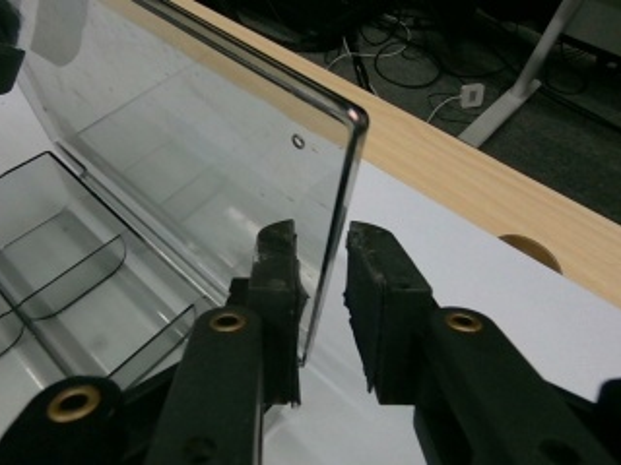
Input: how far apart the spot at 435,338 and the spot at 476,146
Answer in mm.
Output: Roughly 1329 mm in a straight line.
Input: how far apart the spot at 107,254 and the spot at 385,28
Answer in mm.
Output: Roughly 1696 mm in a straight line.
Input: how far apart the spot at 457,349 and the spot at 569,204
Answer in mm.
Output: Roughly 321 mm in a straight line.
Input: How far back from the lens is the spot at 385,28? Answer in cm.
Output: 165.3 cm or so.
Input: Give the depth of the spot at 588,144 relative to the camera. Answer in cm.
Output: Somewhere near 137.6 cm.
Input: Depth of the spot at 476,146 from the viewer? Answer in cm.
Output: Looks like 128.2 cm.
